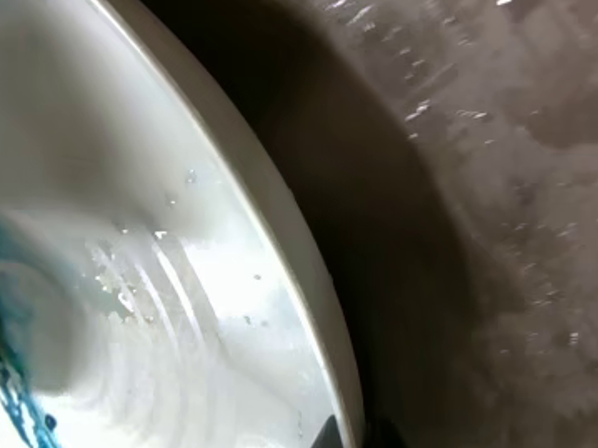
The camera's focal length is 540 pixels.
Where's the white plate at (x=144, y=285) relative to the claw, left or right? Left
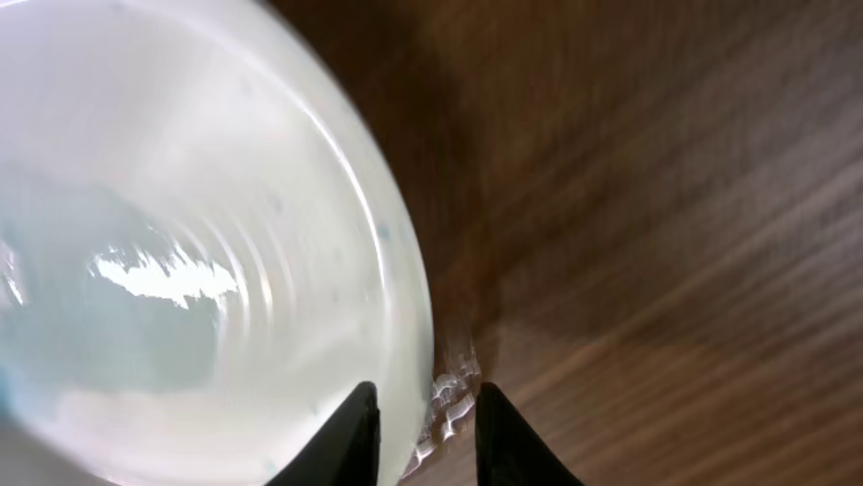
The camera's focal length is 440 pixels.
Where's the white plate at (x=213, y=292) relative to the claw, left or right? Left
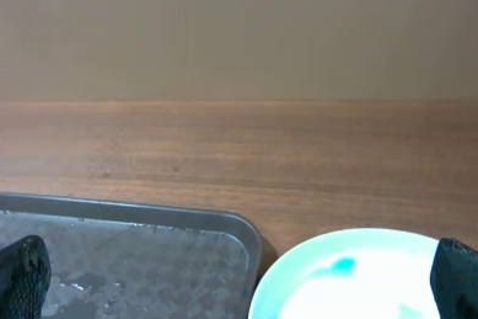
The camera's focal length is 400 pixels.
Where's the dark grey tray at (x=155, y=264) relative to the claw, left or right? Left
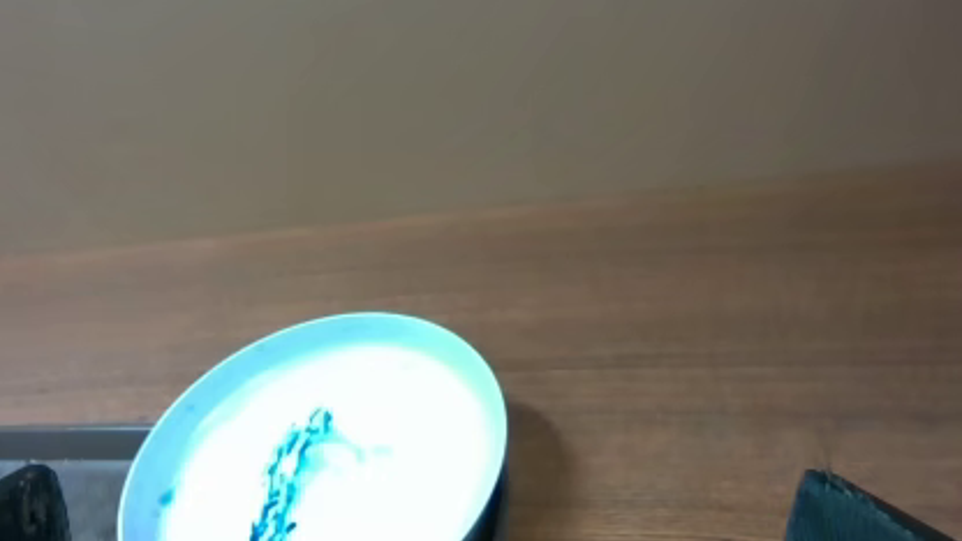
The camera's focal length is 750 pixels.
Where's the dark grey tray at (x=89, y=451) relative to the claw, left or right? Left
